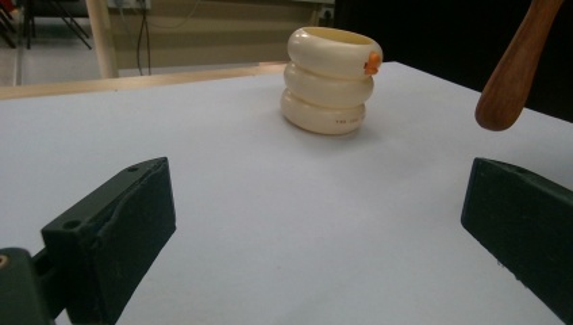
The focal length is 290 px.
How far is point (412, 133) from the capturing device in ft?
1.23

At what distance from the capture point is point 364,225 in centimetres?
22.5

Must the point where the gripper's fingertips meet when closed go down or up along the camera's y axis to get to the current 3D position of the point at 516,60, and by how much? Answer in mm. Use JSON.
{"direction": "up", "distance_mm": 75}

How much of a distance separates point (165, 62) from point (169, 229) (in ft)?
5.28

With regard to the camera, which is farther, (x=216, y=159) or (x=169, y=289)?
(x=216, y=159)

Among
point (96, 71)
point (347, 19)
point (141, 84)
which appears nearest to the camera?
point (141, 84)

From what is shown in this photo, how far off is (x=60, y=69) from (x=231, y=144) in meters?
2.63

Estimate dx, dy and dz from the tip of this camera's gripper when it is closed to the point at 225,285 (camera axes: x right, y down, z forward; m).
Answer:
(-0.045, 0.069, 0.057)

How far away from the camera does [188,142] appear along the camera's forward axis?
0.29 meters

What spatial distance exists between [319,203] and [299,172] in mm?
43

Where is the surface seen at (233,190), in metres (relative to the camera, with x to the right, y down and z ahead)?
(-0.044, 0.022, 0.239)

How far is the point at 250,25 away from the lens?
1.61 m

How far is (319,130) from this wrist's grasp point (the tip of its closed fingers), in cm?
22.1

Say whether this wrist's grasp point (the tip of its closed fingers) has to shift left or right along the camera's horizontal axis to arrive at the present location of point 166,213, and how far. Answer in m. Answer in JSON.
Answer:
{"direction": "left", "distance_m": 0.045}

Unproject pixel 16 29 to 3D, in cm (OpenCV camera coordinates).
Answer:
(-256.2, -126.8, 277.4)

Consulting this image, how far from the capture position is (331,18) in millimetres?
1781

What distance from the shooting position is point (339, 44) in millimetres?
285

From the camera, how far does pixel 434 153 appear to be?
33.5 centimetres

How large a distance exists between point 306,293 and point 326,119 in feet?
0.64

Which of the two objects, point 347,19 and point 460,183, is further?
point 347,19

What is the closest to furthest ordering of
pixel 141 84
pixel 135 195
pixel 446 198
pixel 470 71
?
pixel 135 195
pixel 446 198
pixel 141 84
pixel 470 71

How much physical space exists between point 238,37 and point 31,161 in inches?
60.72

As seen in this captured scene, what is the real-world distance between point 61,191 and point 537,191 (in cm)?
26.8

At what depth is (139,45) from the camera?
139.1 centimetres

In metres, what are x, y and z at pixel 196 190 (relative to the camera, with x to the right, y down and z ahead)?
(-0.072, 0.022, 0.234)

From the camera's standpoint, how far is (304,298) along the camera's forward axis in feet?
0.55

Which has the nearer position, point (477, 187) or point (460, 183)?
point (477, 187)
